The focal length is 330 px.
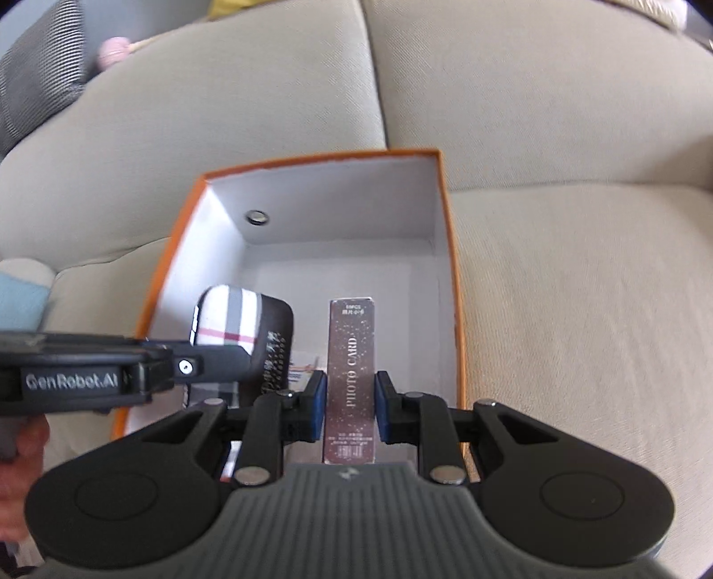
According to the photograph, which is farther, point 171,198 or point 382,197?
point 171,198

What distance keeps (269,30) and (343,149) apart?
19.0 cm

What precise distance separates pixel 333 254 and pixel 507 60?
328 mm

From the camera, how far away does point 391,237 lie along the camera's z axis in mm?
330

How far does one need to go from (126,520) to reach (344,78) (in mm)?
426

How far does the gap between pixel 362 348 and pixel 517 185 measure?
0.40 meters

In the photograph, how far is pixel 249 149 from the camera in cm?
38.2

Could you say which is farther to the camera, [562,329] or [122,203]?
[122,203]

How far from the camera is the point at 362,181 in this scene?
0.27 metres

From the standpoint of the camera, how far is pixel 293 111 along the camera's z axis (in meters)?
0.35

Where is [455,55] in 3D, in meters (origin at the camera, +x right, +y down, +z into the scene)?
(0.110, -0.301, 0.301)

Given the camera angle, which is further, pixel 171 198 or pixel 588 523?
pixel 171 198

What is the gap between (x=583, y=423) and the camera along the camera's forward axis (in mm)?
230

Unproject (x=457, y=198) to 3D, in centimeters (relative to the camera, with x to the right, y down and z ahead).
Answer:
(12.4, -14.3, 40.6)

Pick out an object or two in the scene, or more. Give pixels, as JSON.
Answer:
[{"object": "light blue cushion", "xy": [18, 303]}]

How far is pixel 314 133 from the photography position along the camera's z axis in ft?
1.22

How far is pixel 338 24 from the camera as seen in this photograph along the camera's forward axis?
284 millimetres

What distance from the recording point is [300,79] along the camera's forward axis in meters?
0.32
